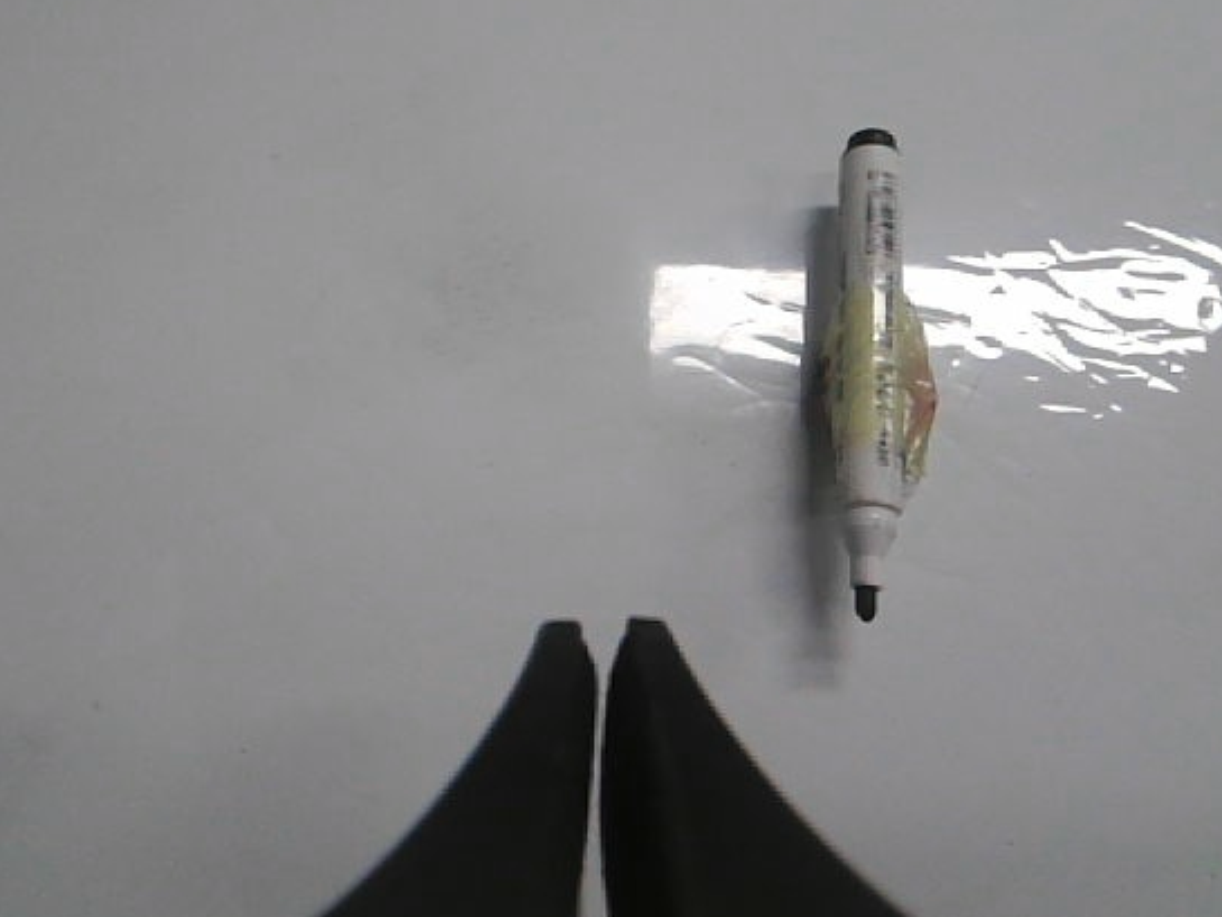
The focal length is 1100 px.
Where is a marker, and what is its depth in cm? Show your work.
Pixel: (873, 462)
Edge pixels: (869, 128), (869, 617)
Size in pixels = 617 - 128 = 489 px
True size ~ 12.4 cm
Depth = focal length * true size / size in pixels = 1100 * 12.4 / 489 = 27.9 cm
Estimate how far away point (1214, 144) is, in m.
0.322
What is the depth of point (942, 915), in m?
0.246
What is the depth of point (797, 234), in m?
0.307
